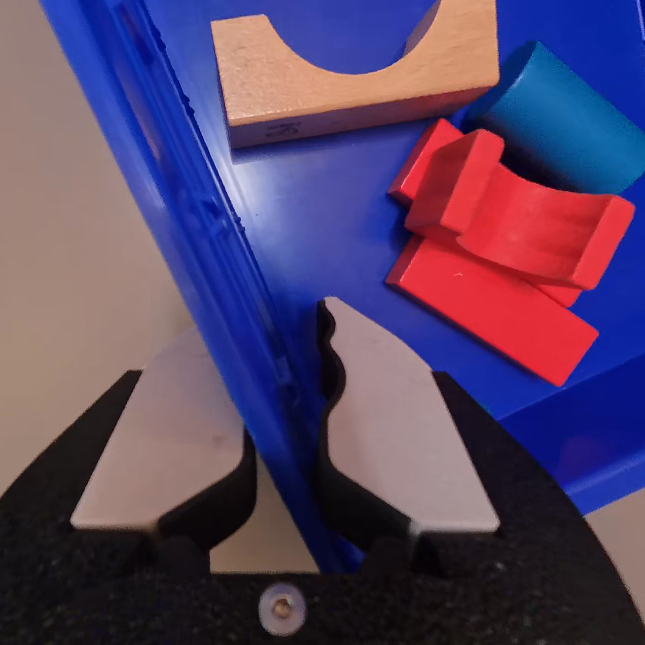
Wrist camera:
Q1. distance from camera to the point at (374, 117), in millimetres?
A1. Maybe 146 mm.

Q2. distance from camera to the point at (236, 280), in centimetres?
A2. Approximately 9.3 cm.

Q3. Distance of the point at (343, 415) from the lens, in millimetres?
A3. 82 mm or so.

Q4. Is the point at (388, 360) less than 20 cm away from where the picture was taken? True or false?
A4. True.

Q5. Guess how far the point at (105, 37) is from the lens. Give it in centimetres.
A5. Close to 6.5 cm.

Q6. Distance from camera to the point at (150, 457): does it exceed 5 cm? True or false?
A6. True.

